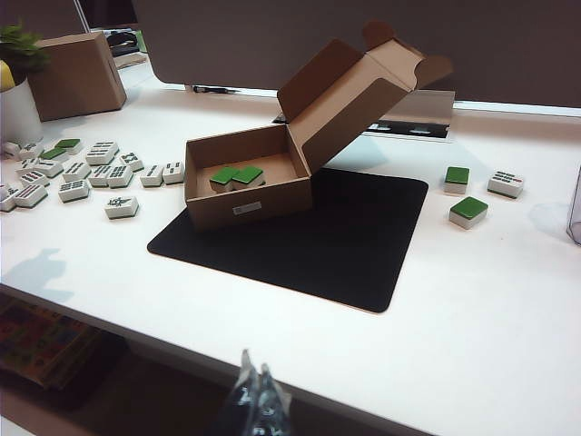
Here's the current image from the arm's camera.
**For my depth test, please say which of the spot at pixel (156, 307) and the box at (246, 204) is the farther object. Reply in plain English.**
Looks like the box at (246, 204).

**Which sits in front relative to the camera, the brown carton at (77, 74) or the spot at pixel (24, 14)? Reply in plain English.**
The brown carton at (77, 74) is nearer.

**The spot at pixel (221, 199) — depth (cm)? Reply in plain English.**
Depth: 60.0 centimetres.

**which one closer to camera, the spot at pixel (24, 326) or the spot at pixel (293, 184)? Reply in plain English.**
That would be the spot at pixel (293, 184).

**What distance separates the spot at pixel (221, 257) from the camera (cm)? Reply in plain English.**
Maybe 58.4 centimetres.

**camera to the spot at pixel (88, 262) distance pls
Measure in cm. Reply in plain English.**
Close to 60.6 centimetres.

**How far is the brown carton at (77, 74) located from the box at (246, 204) (cm)? Reply in plain English.**
Best guess: 68.7 centimetres.

